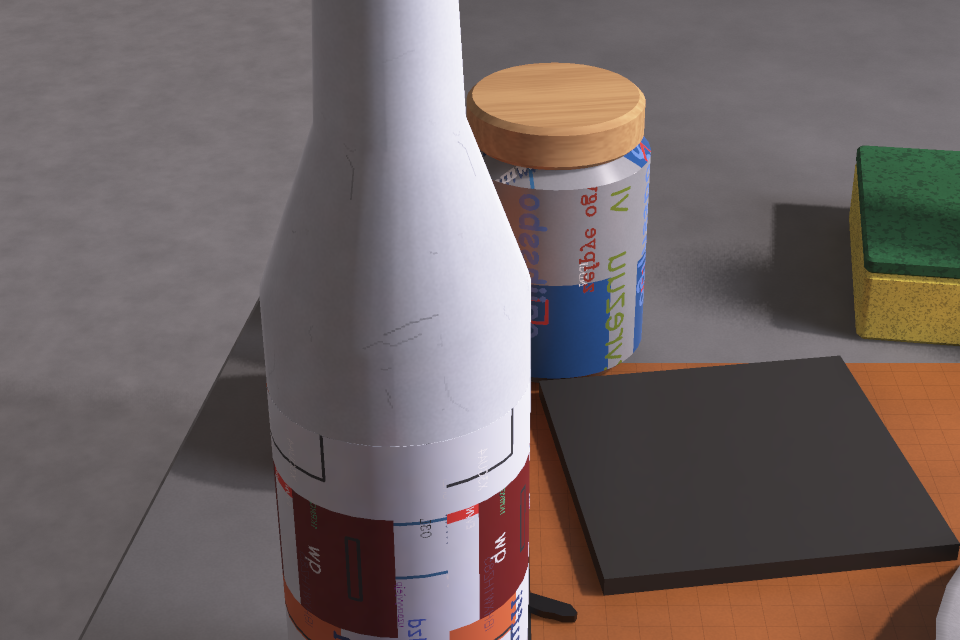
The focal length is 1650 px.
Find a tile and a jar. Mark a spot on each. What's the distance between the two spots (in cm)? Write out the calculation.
Tile: at (737, 476), depth ≈ 52.3 cm
Jar: at (571, 205), depth ≈ 54.0 cm
Difference in the image plane ≈ 10.1 cm
Depth difference = 54.0 − 52.3 = 1.7 cm
Total distance = √(difference in the image plane² + depth difference²) = √(10.1² + 1.7²) = 10.2 cm
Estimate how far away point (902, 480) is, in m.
0.520
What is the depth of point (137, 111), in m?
2.946
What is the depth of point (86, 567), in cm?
184.2
